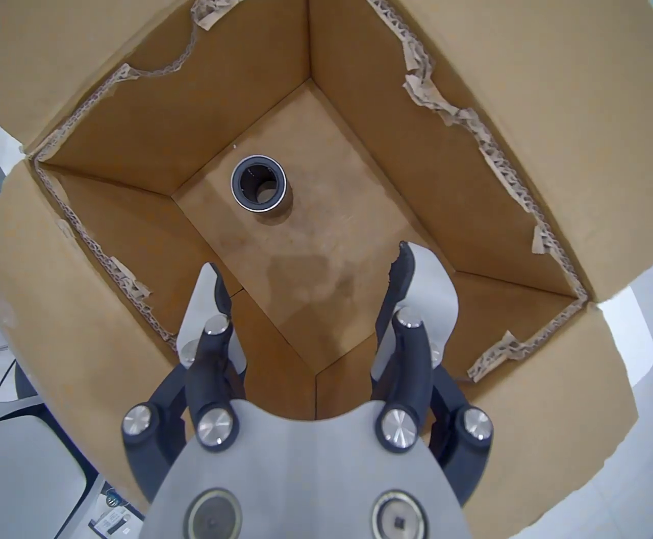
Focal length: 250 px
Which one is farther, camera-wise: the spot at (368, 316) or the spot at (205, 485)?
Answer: spot at (368, 316)
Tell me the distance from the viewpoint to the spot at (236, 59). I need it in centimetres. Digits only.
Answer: 18.4
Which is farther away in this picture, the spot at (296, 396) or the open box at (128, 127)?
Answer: spot at (296, 396)
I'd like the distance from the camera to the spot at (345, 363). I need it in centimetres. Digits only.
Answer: 28.7
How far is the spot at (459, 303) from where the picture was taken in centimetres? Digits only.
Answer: 23.0
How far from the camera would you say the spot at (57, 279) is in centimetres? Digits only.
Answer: 14.2
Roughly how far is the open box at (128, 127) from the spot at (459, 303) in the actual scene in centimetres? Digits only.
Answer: 31.6
